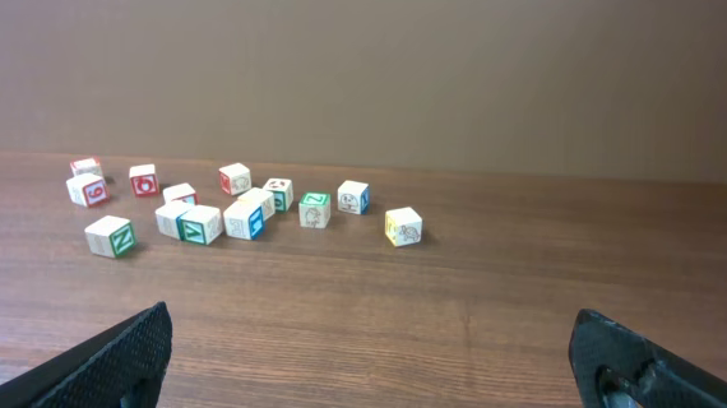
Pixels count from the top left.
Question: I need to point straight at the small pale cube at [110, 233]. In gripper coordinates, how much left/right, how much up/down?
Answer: 26.1 centimetres to the left, then 14.9 centimetres down

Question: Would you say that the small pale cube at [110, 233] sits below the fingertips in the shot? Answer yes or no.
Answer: No

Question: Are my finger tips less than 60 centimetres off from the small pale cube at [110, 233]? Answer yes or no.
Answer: Yes

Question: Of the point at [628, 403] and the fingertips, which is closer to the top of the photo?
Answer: The fingertips

